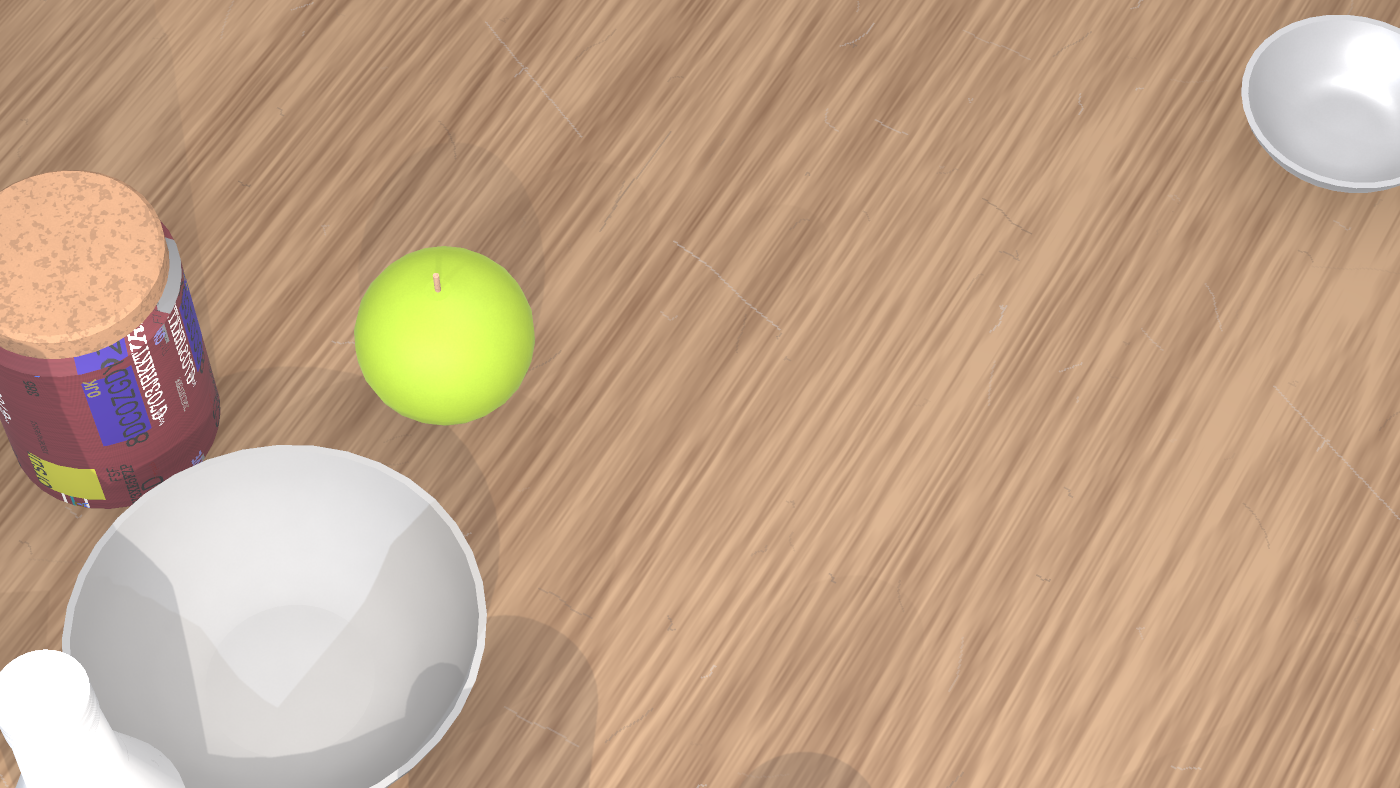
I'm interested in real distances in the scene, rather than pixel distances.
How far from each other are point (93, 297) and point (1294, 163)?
510 mm

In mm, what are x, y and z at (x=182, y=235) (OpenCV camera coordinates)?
(-225, -69, 1224)

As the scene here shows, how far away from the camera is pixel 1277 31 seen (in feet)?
4.091

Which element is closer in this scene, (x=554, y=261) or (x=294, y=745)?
(x=294, y=745)

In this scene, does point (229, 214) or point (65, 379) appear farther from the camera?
point (229, 214)

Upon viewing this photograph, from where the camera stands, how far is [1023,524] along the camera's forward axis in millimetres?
1147

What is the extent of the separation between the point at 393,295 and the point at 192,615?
15.0 centimetres

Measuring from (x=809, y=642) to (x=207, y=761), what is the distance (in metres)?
0.240

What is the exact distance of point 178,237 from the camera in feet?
4.015

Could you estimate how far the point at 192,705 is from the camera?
1.100m

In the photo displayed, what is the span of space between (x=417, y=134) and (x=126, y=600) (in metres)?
0.268

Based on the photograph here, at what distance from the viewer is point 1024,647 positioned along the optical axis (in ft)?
3.667

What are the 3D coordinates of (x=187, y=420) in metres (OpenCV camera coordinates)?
(-0.205, 0.011, 1.128)

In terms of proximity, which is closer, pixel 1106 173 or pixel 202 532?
pixel 202 532

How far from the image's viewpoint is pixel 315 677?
1107 mm

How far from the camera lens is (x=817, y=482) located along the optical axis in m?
1.158

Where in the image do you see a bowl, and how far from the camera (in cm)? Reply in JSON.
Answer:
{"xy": [1329, 101], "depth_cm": 125.5}

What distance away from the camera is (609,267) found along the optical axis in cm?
121.5
